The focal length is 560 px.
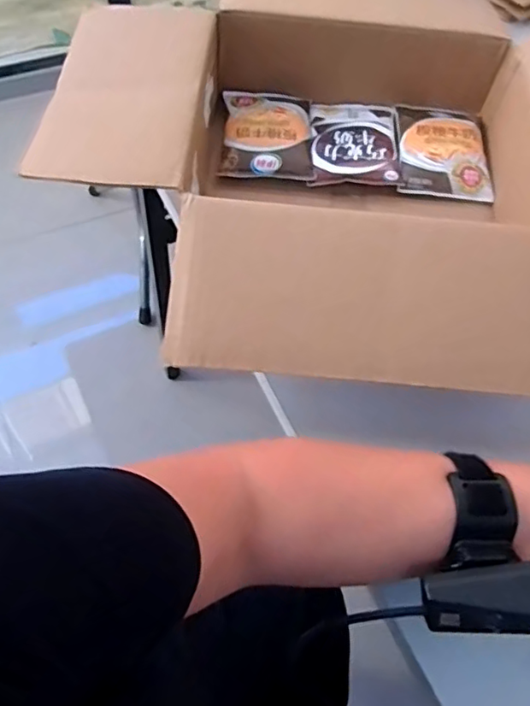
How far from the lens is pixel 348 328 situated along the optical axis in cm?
40.3

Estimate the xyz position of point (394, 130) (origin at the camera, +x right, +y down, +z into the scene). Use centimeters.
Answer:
(14.1, -24.3, 61.4)

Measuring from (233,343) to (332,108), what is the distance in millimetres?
375

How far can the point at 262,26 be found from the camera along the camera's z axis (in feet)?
1.92

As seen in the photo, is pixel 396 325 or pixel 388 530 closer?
pixel 388 530

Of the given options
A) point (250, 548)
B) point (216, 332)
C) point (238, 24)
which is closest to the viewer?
point (250, 548)

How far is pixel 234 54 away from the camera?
0.60 metres

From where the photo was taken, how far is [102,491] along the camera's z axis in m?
0.28

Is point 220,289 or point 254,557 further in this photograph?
point 220,289

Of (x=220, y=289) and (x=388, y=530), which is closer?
(x=388, y=530)

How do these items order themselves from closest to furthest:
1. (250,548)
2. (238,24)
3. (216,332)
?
(250,548) < (216,332) < (238,24)

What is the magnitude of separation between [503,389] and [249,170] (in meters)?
0.34

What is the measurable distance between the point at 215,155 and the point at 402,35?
23.6 cm

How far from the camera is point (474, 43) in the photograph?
58.7 cm

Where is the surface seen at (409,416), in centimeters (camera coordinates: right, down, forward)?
(11.6, 5.1, 45.7)

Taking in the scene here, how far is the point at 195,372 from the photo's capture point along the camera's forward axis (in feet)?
4.36

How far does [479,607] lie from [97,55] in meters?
0.54

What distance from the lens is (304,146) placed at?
589 mm

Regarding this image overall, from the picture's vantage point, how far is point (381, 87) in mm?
642

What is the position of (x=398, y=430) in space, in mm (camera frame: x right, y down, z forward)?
(108, 63, 460)

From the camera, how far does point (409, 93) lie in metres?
0.64

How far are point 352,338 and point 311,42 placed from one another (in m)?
0.39

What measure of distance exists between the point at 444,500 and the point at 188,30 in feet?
1.55
